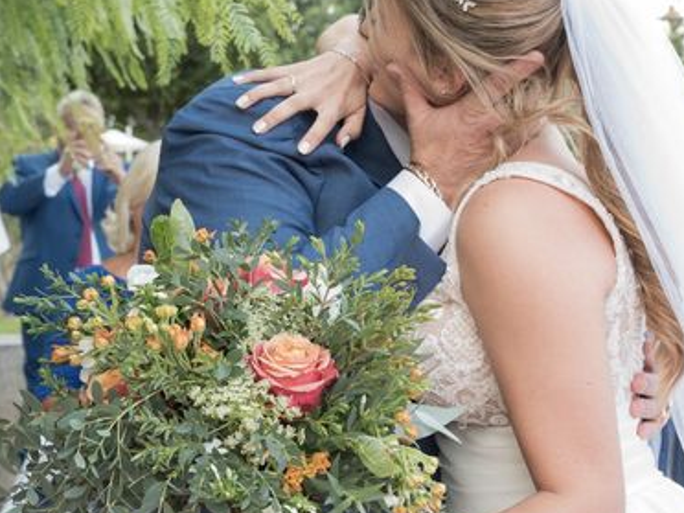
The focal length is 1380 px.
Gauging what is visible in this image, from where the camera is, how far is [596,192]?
2487 mm

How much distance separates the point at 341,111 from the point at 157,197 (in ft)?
1.22

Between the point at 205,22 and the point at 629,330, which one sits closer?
the point at 629,330

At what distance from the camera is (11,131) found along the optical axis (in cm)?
443

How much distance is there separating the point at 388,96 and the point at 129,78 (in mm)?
1658

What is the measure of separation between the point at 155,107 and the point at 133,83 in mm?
16983

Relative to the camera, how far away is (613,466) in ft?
7.21

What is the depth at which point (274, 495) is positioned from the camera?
5.95 feet

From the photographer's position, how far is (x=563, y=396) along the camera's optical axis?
7.07 feet

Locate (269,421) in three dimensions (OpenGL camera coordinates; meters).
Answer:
(-0.10, -0.22, -1.80)

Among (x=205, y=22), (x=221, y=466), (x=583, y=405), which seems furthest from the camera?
(x=205, y=22)

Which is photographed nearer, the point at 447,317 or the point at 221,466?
the point at 221,466

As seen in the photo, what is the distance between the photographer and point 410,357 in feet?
6.38

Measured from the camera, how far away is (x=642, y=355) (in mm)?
2567

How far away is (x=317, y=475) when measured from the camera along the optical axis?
190 cm

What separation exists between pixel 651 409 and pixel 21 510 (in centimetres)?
123

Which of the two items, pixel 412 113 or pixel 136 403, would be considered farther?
pixel 412 113

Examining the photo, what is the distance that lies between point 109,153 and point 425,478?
18.7ft

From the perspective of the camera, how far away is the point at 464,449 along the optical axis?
2503 millimetres

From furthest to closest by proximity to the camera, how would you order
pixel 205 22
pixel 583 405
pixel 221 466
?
pixel 205 22 > pixel 583 405 > pixel 221 466

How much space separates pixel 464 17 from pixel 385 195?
34cm

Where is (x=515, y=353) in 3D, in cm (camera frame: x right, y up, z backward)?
(28, -15, -218)

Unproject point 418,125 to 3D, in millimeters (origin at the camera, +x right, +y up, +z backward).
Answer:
(137, 235, -2482)
